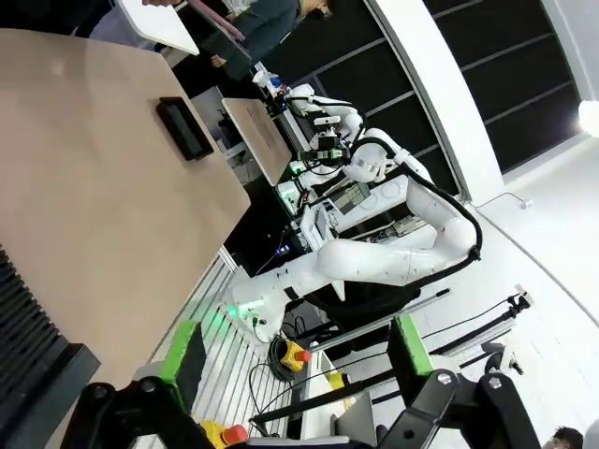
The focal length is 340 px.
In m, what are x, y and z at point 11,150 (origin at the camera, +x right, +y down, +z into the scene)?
(-0.379, -0.105, 0.322)

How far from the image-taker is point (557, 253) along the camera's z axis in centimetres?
276.3

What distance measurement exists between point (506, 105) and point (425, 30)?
1.666m

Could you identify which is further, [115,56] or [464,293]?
[464,293]

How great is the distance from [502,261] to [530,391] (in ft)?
5.587

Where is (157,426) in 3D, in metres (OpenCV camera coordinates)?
(-0.041, 0.057, 0.080)

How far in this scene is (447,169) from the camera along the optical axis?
475.5 centimetres

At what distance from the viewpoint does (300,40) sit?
4076 millimetres

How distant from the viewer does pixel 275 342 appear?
1030 mm

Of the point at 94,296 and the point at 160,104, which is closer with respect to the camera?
the point at 94,296

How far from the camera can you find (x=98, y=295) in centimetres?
38.8

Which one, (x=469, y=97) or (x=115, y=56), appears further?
(x=469, y=97)

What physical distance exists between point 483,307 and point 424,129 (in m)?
2.746

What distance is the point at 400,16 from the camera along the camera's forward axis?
369.0cm

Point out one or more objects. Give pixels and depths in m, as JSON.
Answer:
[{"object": "tray", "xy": [184, 127], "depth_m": 0.853}, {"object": "slotted rack", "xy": [23, 347], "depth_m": 0.232}, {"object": "table", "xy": [104, 187], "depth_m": 0.486}]

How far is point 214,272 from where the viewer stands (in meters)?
0.980

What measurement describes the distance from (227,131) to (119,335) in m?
1.961

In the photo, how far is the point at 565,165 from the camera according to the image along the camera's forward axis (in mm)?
3833
